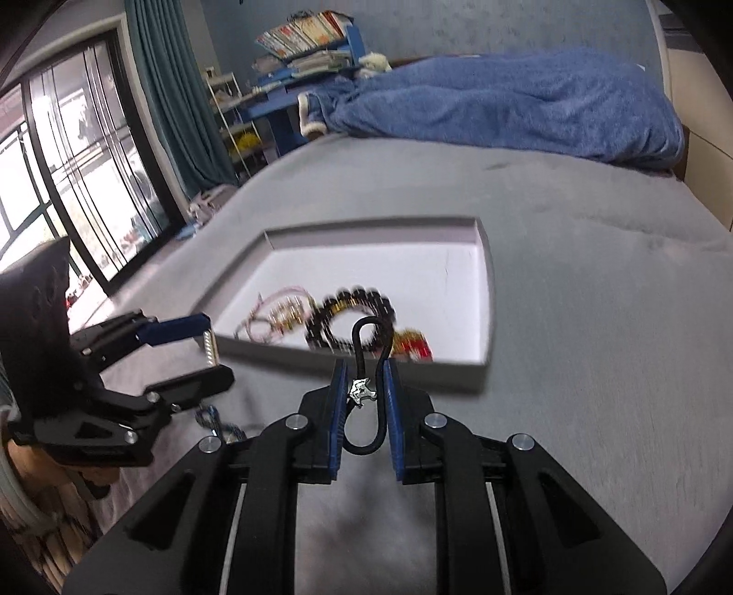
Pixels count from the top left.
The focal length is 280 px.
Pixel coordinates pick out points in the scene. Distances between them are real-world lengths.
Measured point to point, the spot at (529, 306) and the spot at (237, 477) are two hundred fifty-four millimetres apart.
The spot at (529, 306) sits two hundred twenty-seven millimetres from the camera.
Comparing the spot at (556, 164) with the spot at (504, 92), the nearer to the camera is the spot at (556, 164).
